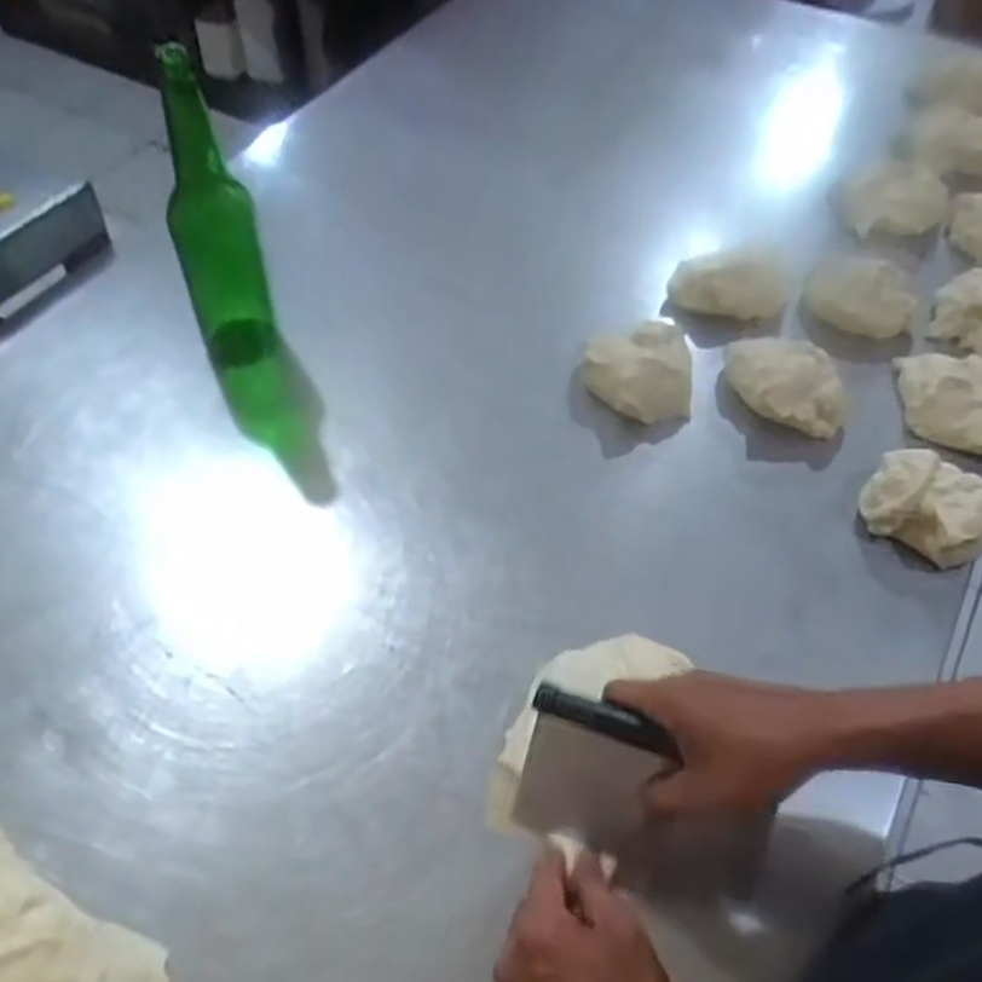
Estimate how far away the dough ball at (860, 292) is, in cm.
90.6
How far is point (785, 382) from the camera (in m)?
0.837
